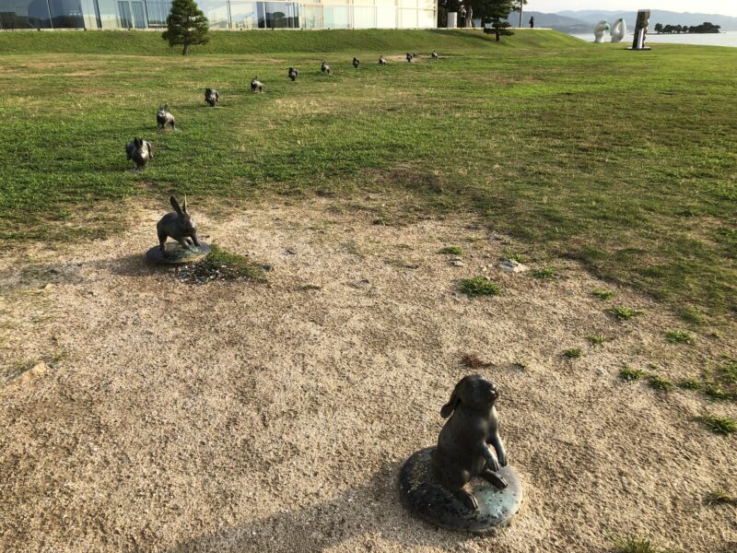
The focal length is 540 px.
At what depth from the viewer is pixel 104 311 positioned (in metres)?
5.93

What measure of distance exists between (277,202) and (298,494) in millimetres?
6486

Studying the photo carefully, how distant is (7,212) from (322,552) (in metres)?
8.10

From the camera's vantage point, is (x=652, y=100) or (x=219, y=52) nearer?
(x=652, y=100)

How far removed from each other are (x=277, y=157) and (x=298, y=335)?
295 inches

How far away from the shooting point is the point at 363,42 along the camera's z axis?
50250mm

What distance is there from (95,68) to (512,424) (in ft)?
97.6

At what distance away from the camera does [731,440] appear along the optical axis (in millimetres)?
4141

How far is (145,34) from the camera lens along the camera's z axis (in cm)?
4459

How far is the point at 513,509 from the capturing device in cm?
353

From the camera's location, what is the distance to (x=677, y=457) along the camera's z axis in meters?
3.98

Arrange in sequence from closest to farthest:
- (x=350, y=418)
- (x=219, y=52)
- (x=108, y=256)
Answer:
(x=350, y=418), (x=108, y=256), (x=219, y=52)

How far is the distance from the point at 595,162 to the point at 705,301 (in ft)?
21.4

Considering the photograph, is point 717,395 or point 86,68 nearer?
point 717,395

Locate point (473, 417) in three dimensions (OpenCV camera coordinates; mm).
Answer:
(660, 885, 3395)

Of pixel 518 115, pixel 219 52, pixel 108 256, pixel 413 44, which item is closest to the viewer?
pixel 108 256

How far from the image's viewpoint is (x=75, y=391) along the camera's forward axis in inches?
183

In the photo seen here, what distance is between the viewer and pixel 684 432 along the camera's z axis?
4.21 meters

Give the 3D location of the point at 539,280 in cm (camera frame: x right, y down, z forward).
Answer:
(211, 5, 670)

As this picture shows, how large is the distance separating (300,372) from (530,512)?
7.49ft

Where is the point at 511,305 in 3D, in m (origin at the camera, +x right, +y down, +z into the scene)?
(1.62, 0.33, 6.14)

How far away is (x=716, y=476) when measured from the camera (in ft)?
12.5

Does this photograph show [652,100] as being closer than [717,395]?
No
